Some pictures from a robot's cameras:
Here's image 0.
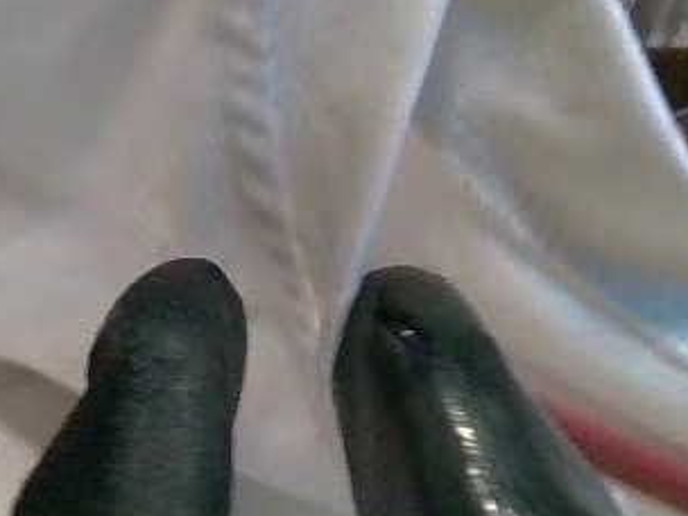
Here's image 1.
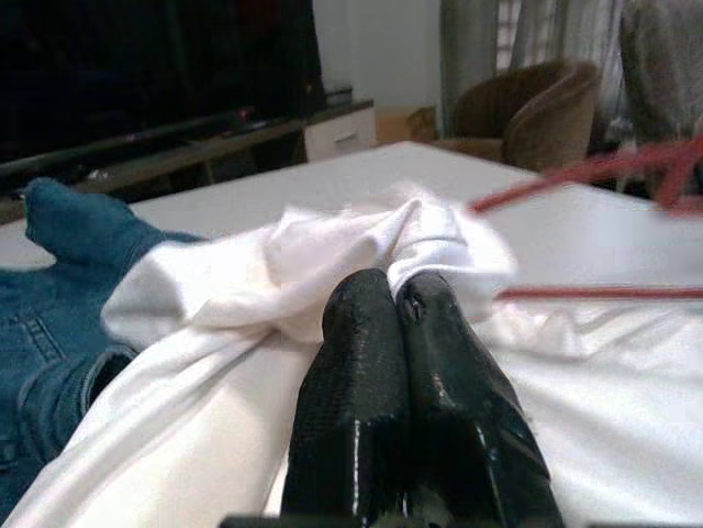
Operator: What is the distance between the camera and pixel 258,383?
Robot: 13.5 centimeters.
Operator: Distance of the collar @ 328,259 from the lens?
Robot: 12.6 centimeters.
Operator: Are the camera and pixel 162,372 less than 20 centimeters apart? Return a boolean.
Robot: True
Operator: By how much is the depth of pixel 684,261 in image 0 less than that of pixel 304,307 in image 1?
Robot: 2.2 centimeters.
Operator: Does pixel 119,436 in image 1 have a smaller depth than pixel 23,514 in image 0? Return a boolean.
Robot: False
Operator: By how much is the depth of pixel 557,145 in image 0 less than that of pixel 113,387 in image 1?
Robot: 4.0 centimeters.
